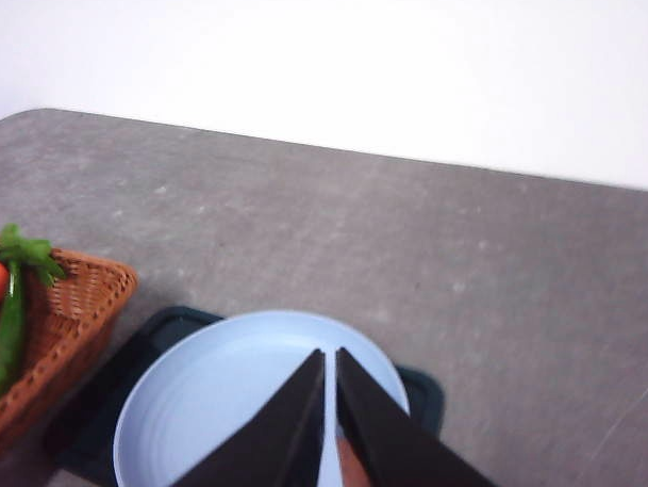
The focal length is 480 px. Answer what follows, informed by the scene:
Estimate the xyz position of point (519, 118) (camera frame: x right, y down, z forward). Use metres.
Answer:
(0.258, -0.164, 0.635)

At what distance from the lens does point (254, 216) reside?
0.595 m

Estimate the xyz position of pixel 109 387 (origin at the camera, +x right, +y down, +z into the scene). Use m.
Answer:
(-0.172, 0.115, 0.389)

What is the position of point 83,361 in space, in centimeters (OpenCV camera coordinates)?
(-19.2, 9.4, 38.7)

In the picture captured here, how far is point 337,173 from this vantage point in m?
0.683

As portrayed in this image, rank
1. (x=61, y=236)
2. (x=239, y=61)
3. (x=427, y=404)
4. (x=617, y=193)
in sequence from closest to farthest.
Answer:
(x=427, y=404)
(x=61, y=236)
(x=617, y=193)
(x=239, y=61)

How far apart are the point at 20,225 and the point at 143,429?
37.9 centimetres

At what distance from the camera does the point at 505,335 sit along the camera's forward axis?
0.430m

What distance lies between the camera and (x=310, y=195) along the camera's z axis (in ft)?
2.080

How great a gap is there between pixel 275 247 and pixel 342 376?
0.442 metres

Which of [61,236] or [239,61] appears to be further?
[239,61]

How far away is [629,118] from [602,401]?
1.264 feet

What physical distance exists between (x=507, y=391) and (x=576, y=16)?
436 mm

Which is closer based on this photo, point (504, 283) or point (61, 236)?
point (504, 283)

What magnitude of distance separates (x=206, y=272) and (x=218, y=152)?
29.1 cm

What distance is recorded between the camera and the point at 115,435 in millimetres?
355

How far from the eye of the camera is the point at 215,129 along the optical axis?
81.1 centimetres

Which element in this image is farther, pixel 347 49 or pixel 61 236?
pixel 347 49

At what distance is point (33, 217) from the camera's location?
602 millimetres

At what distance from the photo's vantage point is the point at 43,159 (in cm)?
73.4

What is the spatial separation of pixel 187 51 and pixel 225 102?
0.091 metres

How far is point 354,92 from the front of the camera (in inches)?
27.23

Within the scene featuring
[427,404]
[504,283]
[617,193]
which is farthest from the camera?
[617,193]
